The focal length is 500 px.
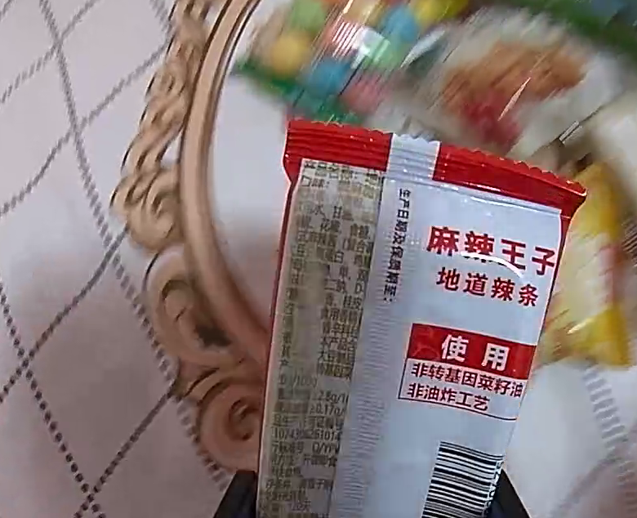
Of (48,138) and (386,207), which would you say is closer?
(386,207)

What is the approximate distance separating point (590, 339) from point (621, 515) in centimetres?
8.4

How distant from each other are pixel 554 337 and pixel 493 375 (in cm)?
10.6

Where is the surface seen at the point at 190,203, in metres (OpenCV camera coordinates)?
(-0.049, -0.022, 0.188)

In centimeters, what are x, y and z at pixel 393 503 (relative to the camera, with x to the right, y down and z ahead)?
(1.4, 4.6, 8.6)

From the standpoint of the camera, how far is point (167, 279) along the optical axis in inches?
7.38

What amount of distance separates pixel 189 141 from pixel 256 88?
0.03 meters

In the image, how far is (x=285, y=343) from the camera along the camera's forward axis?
0.283 feet

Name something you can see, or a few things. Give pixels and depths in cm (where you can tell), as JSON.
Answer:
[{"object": "red-and-silver spicy strip packet", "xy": [403, 381], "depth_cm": 8.5}, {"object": "table", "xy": [52, 300]}]

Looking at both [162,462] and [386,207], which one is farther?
[162,462]

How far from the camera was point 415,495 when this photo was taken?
0.09 meters

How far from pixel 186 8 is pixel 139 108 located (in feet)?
0.17

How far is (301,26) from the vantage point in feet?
0.63

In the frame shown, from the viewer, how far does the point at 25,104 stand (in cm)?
19.5

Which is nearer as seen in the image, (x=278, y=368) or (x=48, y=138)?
(x=278, y=368)

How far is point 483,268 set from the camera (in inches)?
3.26

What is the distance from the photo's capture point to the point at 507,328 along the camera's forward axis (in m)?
0.08

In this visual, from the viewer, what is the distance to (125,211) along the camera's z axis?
0.19 metres
